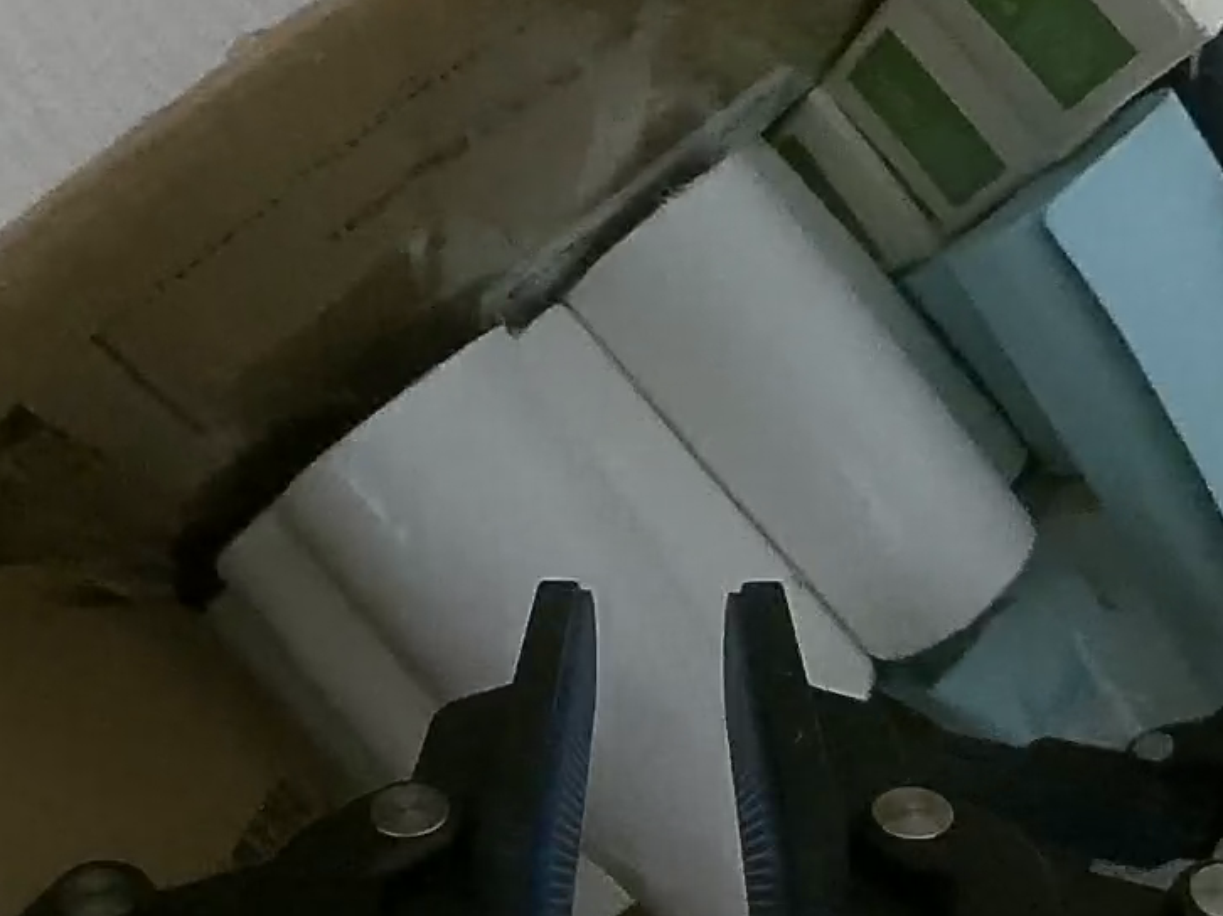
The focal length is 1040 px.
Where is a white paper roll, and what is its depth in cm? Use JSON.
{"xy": [716, 303], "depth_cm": 19.0}
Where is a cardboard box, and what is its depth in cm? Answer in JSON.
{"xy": [334, 206], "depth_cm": 11.5}
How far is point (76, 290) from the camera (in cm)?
8.7
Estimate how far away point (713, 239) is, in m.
0.190
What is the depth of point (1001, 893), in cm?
6.8
